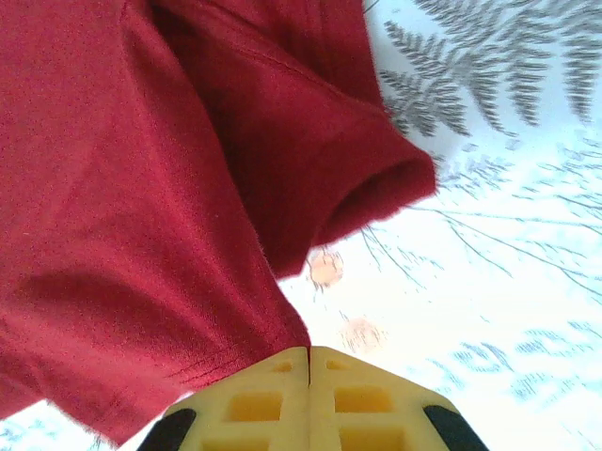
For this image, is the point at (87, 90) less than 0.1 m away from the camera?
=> No
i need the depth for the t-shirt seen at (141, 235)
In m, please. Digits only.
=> 0.198
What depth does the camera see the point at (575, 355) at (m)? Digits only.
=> 0.151
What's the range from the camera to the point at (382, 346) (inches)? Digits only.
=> 6.9
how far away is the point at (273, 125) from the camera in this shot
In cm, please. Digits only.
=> 16.9
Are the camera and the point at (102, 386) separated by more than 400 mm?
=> No
